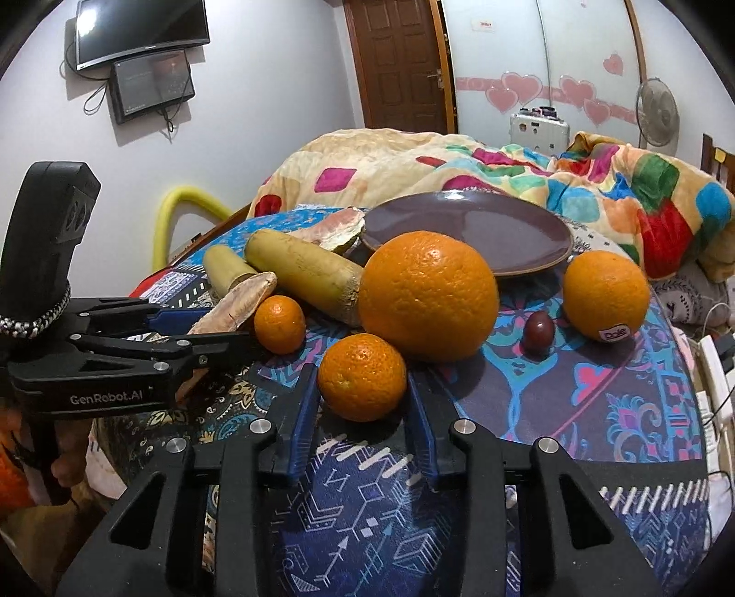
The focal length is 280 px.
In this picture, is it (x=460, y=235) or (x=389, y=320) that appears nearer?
(x=389, y=320)

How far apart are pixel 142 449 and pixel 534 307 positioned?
25.0cm

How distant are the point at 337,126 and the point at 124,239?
6.578 ft

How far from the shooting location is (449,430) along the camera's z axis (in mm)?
74

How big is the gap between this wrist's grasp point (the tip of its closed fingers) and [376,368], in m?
0.030

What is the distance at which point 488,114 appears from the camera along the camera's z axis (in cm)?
145.9

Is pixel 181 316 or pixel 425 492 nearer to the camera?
pixel 425 492

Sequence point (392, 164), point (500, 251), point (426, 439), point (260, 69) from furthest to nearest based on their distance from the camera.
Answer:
point (260, 69) > point (392, 164) > point (500, 251) > point (426, 439)

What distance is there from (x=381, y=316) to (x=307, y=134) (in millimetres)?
2159

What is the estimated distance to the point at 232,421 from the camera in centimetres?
12.3

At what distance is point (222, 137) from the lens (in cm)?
117.4

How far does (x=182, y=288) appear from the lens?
0.256 meters

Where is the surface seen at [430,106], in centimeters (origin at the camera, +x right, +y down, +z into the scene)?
(62.5, -175.7, 201.2)

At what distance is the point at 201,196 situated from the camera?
3.704 ft

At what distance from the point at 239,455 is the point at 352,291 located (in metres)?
0.106

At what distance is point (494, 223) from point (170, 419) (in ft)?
1.017

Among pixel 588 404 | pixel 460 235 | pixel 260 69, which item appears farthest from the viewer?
pixel 260 69

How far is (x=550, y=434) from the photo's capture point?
9.4 centimetres

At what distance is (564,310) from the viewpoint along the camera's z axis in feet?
0.460

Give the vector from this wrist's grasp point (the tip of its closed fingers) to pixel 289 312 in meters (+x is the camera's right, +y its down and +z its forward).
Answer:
(-0.039, -0.032, 0.020)

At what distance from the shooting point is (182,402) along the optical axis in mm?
136

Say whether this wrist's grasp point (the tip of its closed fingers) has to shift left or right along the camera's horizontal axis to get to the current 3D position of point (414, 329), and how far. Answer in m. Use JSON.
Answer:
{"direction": "right", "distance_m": 0.020}

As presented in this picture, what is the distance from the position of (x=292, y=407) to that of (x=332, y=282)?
0.278ft

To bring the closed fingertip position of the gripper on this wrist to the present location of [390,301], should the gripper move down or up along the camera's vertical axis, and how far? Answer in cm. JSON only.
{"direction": "up", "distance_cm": 3.8}

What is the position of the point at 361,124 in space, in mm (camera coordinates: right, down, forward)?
(22, -1774, 2389)

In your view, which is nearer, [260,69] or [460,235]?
[460,235]

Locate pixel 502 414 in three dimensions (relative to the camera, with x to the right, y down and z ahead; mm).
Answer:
(63, 49, 108)
